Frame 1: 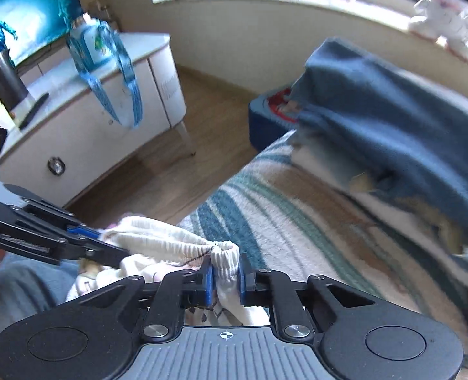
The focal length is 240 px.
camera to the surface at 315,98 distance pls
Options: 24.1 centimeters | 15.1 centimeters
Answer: 24.1 centimeters
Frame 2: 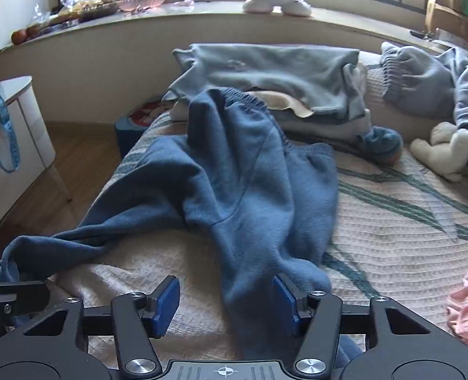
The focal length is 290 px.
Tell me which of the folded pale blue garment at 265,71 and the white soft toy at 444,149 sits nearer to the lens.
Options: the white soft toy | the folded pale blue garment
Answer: the white soft toy
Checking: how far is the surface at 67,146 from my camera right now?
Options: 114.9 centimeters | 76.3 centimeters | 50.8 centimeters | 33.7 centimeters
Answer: 114.9 centimeters
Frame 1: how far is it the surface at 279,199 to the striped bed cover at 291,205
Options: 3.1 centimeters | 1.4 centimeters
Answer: 1.4 centimeters
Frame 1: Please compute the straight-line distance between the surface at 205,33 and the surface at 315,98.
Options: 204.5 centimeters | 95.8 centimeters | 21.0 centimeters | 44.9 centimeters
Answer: 95.8 centimeters
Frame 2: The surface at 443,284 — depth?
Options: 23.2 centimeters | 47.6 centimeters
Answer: 23.2 centimeters
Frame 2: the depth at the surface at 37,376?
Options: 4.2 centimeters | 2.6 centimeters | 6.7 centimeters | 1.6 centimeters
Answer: 4.2 centimeters
